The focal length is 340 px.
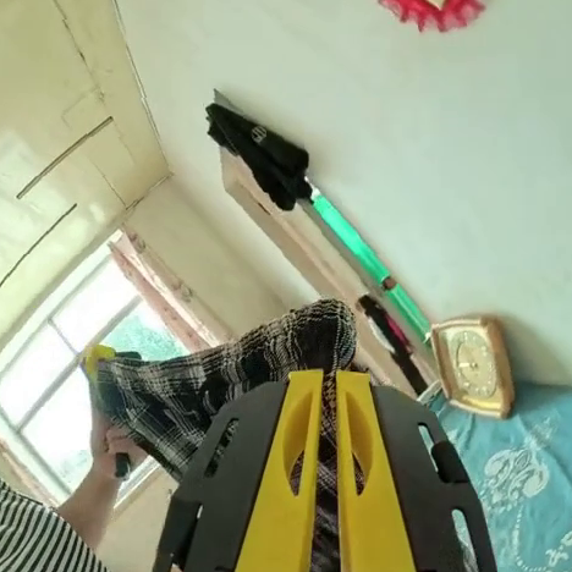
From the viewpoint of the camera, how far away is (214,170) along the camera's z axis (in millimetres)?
2299

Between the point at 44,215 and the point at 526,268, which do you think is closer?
the point at 526,268

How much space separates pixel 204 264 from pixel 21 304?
198.3 centimetres

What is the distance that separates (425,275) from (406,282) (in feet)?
0.497

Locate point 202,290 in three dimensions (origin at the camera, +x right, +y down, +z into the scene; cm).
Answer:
(-76.9, 1.9, 314.8)

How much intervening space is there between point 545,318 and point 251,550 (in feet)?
3.274

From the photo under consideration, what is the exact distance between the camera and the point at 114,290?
133.13 inches

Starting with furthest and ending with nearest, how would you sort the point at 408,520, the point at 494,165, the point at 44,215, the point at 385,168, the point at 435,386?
the point at 44,215 > the point at 435,386 > the point at 385,168 > the point at 494,165 > the point at 408,520

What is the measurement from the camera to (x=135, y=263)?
3.189 metres

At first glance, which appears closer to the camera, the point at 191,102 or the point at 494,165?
the point at 494,165

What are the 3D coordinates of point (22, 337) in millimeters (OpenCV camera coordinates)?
(-2918, 363, 3189)

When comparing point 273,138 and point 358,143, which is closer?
point 358,143

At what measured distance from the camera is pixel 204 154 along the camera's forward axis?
2.209 metres

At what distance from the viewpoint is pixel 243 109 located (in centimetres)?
139.7

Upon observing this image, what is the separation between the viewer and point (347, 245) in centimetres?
142.4

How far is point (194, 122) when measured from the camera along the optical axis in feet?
6.416

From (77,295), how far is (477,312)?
3.675 metres

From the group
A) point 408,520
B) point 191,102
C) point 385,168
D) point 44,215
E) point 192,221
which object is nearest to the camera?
point 408,520

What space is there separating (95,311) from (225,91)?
9.118ft

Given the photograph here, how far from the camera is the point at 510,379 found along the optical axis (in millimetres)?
904

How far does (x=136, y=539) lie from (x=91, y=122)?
3678mm

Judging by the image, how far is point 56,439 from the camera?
309.8 cm

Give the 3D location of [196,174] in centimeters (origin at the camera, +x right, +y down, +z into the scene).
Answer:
(-71.0, -90.3, 269.1)
